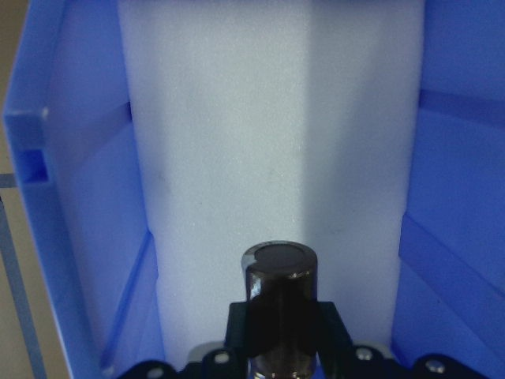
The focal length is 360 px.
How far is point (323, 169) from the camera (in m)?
0.258
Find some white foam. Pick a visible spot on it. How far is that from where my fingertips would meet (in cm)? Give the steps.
Where the fingertips would meet: at (281, 324), depth ≈ 16.0 cm
White foam: at (274, 106), depth ≈ 24.0 cm
Forward = object depth - fingertip depth = 24.0 - 16.0 = 8.0 cm
Right of the fingertips ≈ 0.0 cm
Down from the fingertips ≈ -11.3 cm
Total distance = √(forward² + right² + down²) = √(8.0² + 0.0² + (-11.3)²) = 13.8 cm
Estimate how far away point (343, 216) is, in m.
0.273
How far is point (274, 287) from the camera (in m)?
0.139
